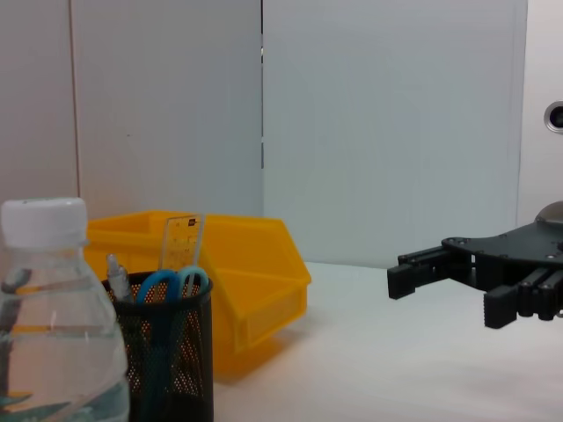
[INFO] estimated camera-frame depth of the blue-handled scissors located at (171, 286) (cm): 33.4
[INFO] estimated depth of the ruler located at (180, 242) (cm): 33.0
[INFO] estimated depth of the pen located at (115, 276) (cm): 32.8
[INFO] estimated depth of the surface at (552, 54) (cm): 117.7
